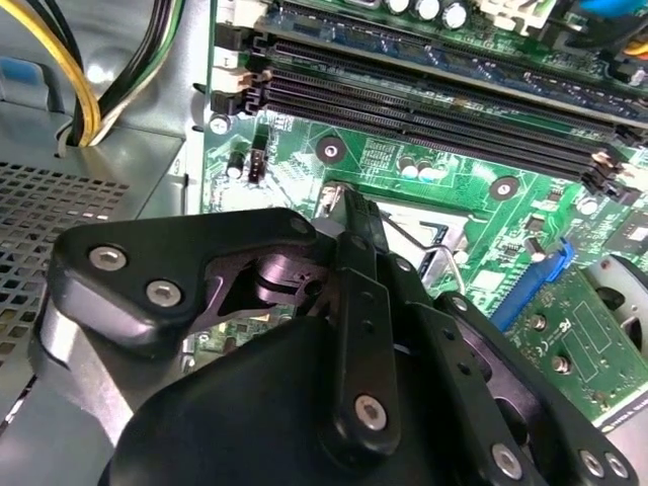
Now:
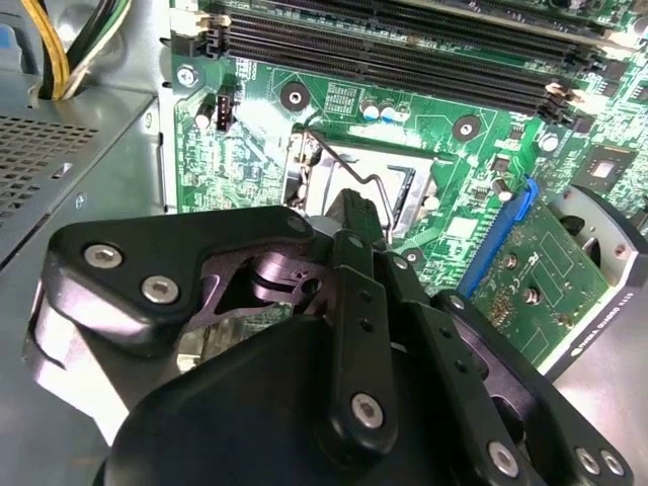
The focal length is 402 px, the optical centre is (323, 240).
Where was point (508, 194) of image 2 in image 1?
[542, 256]
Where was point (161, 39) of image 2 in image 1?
[195, 85]
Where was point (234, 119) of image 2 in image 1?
[266, 172]
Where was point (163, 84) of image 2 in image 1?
[193, 127]
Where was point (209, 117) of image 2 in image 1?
[240, 169]
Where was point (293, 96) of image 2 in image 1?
[328, 149]
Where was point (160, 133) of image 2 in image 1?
[186, 174]
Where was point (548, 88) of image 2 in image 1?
[594, 157]
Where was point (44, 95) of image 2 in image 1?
[71, 142]
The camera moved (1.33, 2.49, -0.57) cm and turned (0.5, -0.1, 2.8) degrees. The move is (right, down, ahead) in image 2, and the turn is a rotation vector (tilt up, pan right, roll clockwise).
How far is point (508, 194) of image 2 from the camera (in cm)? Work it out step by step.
Same point in image 1: (542, 256)
Lens distortion: small
With the camera's turn undone = (542, 256) rotated by (-0.5, 0.1, -2.8) degrees = (544, 249)
Shift in y = 249 − 194 = 55 px
Pixels from centre = 249 − 240 = 9 px
Depth = (focal length × move down − pixels from centre × move ahead) / shift = (402 × 2.49 − 9 × (-0.57)) / 55 = (1000.98 − (-5.13)) / 55 = 1006.11 / 55 = 18.3 cm
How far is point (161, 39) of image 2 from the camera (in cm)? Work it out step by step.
Same point in image 1: (195, 85)
Lens distortion: small
With the camera's turn undone = (195, 85) rotated by (-0.5, 0.1, -2.8) degrees = (189, 95)
Shift in y = 95 − 39 = 56 px
Pixels from centre = 95 − 240 = -145 px
Depth = (focal length × move down − pixels from centre × move ahead) / shift = (402 × 2.49 − (-145) × (-0.57)) / 56 = (1000.98 − 82.65) / 56 = 918.33 / 56 = 16.4 cm
